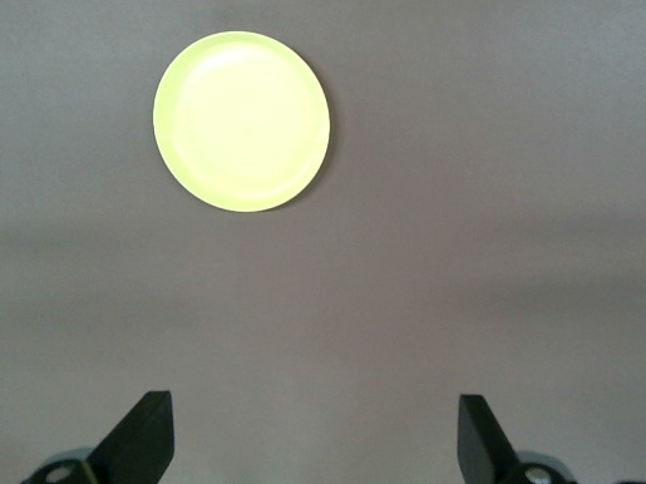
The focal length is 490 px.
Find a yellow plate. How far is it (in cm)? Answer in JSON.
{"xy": [242, 121], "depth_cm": 52.0}
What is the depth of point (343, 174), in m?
0.535
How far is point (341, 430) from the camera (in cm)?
61.1
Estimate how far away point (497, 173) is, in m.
0.530
